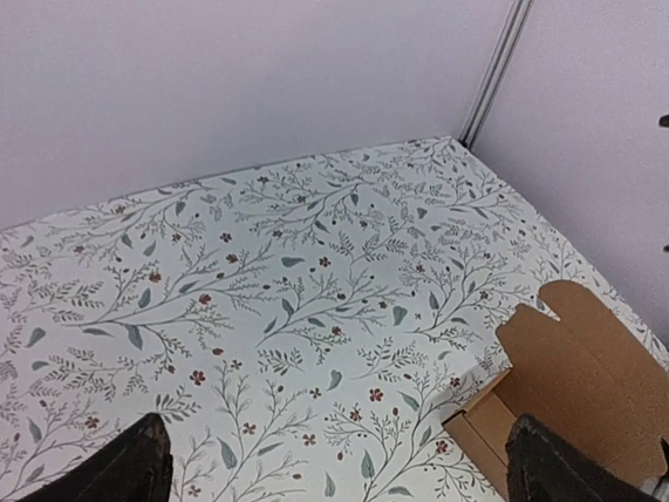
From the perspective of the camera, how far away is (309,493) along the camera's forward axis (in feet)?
1.12

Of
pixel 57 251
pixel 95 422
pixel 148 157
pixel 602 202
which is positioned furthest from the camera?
pixel 602 202

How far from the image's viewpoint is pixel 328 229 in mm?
599

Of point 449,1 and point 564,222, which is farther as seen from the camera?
point 564,222

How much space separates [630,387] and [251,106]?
620 mm

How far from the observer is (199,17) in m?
0.44

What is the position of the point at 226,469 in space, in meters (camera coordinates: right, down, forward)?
(-0.105, 0.214, 0.342)

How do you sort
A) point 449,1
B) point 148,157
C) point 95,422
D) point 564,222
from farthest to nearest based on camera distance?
point 564,222, point 449,1, point 148,157, point 95,422

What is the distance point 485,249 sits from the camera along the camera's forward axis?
64.2 cm

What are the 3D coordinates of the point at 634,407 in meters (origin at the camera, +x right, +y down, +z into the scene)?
(0.299, 0.160, 0.301)

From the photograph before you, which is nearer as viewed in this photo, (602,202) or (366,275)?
(366,275)

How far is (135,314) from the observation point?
0.43 metres

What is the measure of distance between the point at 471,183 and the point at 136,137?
0.62 m

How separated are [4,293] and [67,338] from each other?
5.04 inches

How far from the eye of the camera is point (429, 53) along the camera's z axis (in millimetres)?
688

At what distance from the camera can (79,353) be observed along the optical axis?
1.252ft

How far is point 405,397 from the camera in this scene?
17.12 inches

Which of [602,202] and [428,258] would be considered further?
[602,202]

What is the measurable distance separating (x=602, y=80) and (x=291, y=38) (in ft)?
1.95

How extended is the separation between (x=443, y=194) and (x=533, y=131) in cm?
29.0

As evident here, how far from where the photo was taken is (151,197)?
1.873 ft

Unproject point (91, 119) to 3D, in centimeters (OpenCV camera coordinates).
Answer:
(-32.8, -17.5, 45.1)

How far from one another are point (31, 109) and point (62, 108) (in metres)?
0.04
